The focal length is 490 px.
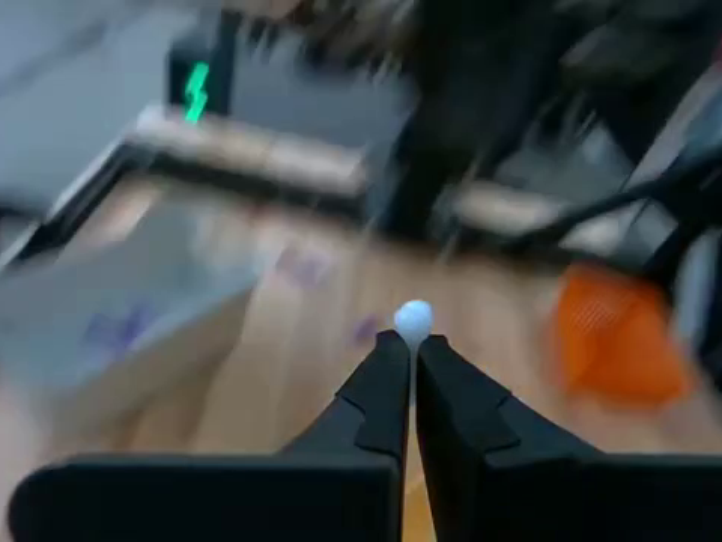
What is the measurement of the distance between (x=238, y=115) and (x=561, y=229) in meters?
1.205

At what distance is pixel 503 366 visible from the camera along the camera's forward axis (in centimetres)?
51.3

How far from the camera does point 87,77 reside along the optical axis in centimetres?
264.6

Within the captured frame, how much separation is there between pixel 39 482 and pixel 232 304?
1.233ft

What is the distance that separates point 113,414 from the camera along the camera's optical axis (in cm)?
36.0

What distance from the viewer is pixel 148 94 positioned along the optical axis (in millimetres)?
2674

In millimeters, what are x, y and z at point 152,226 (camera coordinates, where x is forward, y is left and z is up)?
(460, 196, 42)

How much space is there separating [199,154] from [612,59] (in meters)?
0.545

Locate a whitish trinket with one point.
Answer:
(412, 318)

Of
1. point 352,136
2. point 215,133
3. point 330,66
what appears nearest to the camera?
point 330,66

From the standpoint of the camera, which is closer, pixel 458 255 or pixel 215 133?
pixel 458 255

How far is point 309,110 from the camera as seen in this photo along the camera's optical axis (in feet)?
4.925

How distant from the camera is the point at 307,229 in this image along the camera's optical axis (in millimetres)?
614

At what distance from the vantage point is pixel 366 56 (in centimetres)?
25.7

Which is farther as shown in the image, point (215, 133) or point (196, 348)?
point (215, 133)

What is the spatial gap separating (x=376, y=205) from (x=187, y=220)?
0.273 metres

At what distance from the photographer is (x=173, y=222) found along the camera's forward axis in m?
0.463

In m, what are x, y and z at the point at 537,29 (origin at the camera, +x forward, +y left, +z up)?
(0.223, -0.082, 0.112)
